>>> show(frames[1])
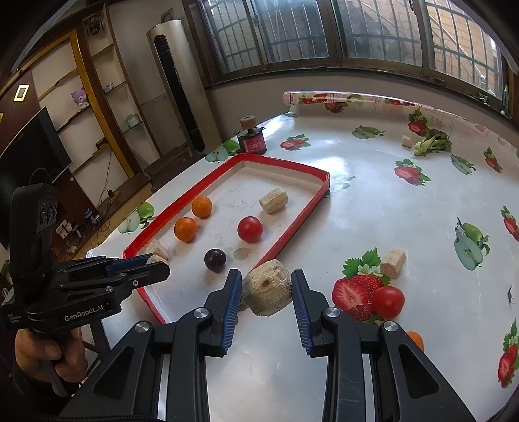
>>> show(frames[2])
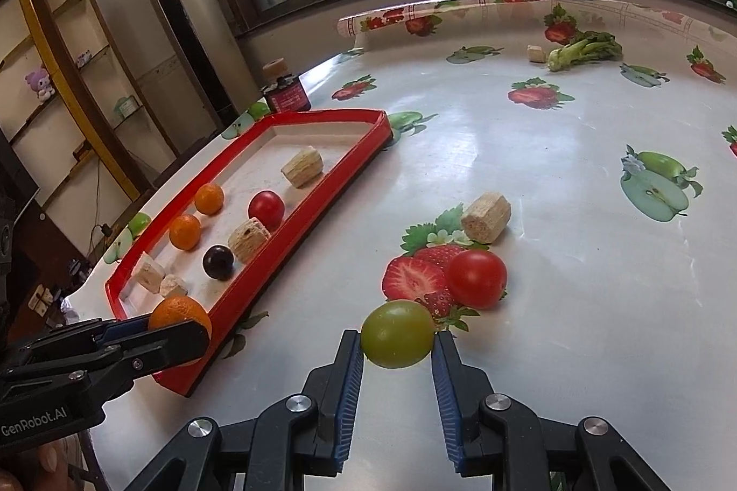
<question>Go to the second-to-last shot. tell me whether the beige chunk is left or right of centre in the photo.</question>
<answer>right</answer>
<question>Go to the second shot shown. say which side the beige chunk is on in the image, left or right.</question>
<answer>right</answer>
